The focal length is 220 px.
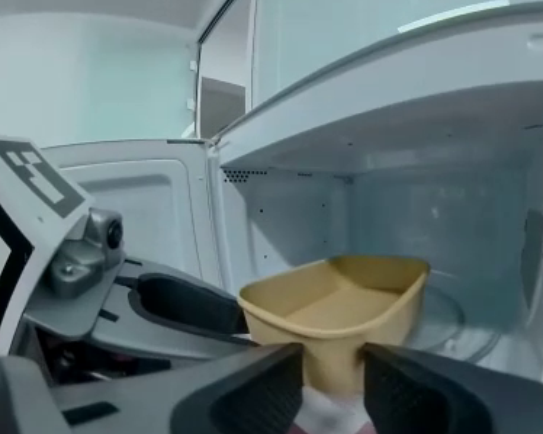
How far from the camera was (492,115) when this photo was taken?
0.238 ft

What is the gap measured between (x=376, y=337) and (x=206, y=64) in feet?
7.331

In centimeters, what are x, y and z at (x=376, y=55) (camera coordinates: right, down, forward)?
(4.6, -8.0, 8.7)

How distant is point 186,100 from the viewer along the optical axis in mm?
1701

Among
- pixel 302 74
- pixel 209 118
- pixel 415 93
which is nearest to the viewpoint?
pixel 415 93

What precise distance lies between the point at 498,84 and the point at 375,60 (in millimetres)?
58

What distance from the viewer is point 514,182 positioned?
0.179 meters

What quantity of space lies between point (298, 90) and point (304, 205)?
228 mm

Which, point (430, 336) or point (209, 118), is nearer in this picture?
point (430, 336)

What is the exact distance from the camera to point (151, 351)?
0.091m

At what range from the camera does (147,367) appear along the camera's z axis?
0.288 feet

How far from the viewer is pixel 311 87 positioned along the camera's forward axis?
0.124m

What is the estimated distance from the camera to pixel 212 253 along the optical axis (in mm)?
255

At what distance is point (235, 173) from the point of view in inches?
10.20

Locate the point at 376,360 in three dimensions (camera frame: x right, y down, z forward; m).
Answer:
(0.044, 0.065, 0.079)

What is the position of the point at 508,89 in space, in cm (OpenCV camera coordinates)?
(8.5, -5.4, 4.7)

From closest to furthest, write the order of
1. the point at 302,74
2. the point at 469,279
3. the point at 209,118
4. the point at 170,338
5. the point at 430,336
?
1. the point at 170,338
2. the point at 430,336
3. the point at 469,279
4. the point at 302,74
5. the point at 209,118

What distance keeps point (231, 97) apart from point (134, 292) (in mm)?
2114

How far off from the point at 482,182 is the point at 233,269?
1.191 feet

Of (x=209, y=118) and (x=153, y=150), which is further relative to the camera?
(x=209, y=118)

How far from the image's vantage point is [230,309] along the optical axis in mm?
170

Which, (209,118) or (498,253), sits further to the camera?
(209,118)

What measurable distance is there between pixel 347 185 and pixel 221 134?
256 millimetres
